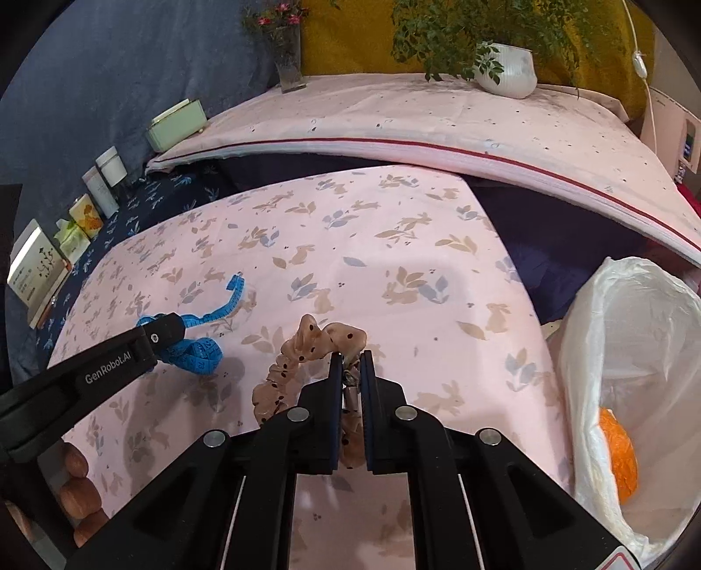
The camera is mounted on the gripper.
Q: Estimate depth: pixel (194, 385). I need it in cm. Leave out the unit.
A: 16.6
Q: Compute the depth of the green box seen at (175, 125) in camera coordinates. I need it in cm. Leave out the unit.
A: 56.3
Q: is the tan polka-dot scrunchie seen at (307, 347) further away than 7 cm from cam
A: yes
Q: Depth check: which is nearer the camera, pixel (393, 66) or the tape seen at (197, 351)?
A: tape seen at (197, 351)
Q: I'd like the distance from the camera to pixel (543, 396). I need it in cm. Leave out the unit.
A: 11.8
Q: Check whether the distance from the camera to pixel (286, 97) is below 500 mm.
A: no
